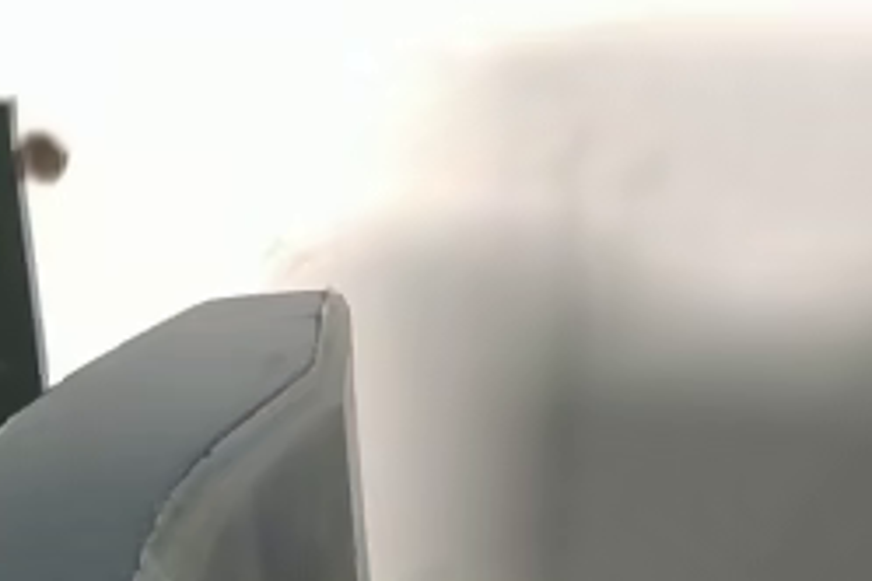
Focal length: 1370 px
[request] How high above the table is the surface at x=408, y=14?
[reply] It's 0.0 cm up.
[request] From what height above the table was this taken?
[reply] The camera is at 21.7 cm.
